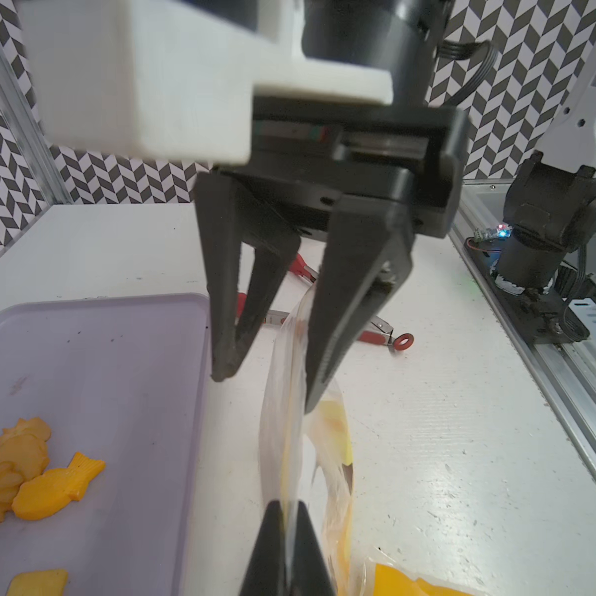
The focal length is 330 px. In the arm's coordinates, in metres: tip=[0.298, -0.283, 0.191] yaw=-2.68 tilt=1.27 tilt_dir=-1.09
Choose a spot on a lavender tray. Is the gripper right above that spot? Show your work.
Lavender tray: at (102, 361)
Where the gripper would land: below the image
Offset right in the image ~ -0.187 m
Offset up in the image ~ 0.190 m
Image right, in the arm's axes = (cos(yaw), sin(yaw)) = (cos(-2.68), sin(-2.68)) = (-0.895, -0.445)
Image up, in the arm's axes = (-sin(yaw), cos(yaw)) = (0.445, -0.895)
Move = offset right * image right + offset up * image up = -0.187 * (-0.895, -0.445) + 0.190 * (0.445, -0.895) = (0.252, -0.087) m
New position = tip + move = (0.298, -0.283) + (0.252, -0.087) = (0.550, -0.370) m
Length of the move = sqrt(0.252**2 + (-0.087)**2) = 0.267 m
Lined up (within 0.02 m)? 0.267 >= 0.02, so no
